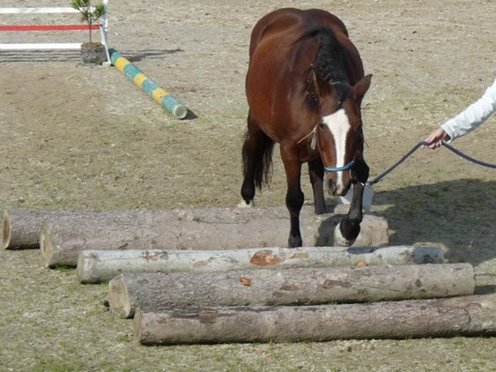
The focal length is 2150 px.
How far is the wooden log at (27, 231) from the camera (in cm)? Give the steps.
Endpoints: (2, 216), (47, 216)
True size ≈ 33.5 cm
Size in the image = 47 − 2 = 45 px
Distance = focal length × true size ÷ size in the image = 2150 × 33.5 ÷ 45 = 1600.6 cm
